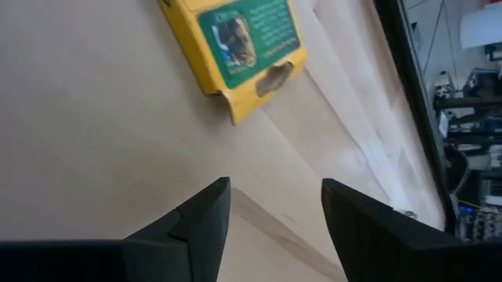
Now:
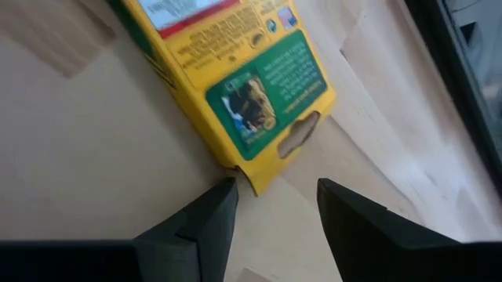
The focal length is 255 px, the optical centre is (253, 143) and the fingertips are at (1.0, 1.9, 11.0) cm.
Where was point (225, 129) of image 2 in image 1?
[212, 55]
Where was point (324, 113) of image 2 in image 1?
[297, 67]
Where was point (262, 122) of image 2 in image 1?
[244, 58]
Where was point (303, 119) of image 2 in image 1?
[278, 66]
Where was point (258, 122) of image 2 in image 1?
[241, 57]
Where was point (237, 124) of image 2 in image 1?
[223, 53]
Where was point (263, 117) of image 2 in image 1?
[245, 54]
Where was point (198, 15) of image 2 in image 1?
out of view
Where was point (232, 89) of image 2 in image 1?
[221, 21]
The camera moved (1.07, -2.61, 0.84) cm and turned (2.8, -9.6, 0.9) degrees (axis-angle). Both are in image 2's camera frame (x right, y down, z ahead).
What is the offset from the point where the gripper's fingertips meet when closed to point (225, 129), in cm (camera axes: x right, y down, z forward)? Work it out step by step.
In image 1: (212, 55)
Lens distortion: small
With the camera's turn undone = (212, 55) rotated by (-2.8, 9.6, -0.9) degrees = (254, 70)
Disparity in y = 70 - 129 = -59 px
Pixels from centre = 70 - 143 = -73 px
Depth = (focal length * move down - pixels from centre * move ahead) / disparity = (255 * (-2.61) - (-73) * 0.84) / (-59) = (-665.55 - (-61.32)) / (-59) = -604.23 / (-59) = 10.2 cm
Right of the camera = (x - centre x) * depth / focal length = (225 - 253) * 10.2 / 255 = -1.1 cm
Down from the camera = (y - centre y) * depth / focal length = (129 - 143) * 10.2 / 255 = -0.6 cm
Offset = (right, down, depth) - fingertips = (-1.1, -0.6, 10.2) - (1.0, 1.9, 11.0) = (-2.1, -2.5, -0.8) cm
Would the fingertips close on that exact spot? no
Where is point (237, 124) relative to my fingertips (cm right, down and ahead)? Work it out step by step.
In image 1: (223, 53)
Lens distortion: small
With the camera's turn undone = (223, 53) rotated by (-2.8, 9.6, -0.9) degrees = (265, 67)
Disparity in y = 67 - 124 = -57 px
Pixels from centre = 67 - 143 = -76 px
Depth = (focal length * move down - pixels from centre * move ahead) / disparity = (255 * (-2.61) - (-76) * 0.84) / (-57) = (-665.55 - (-63.84)) / (-57) = -601.71 / (-57) = 10.6 cm
Right of the camera = (x - centre x) * depth / focal length = (237 - 253) * 10.6 / 255 = -0.7 cm
Down from the camera = (y - centre y) * depth / focal length = (124 - 143) * 10.6 / 255 = -0.8 cm
Offset = (right, down, depth) - fingertips = (-0.7, -0.8, 10.6) - (1.0, 1.9, 11.0) = (-1.7, -2.7, -0.4) cm
Would the fingertips close on that exact spot? no
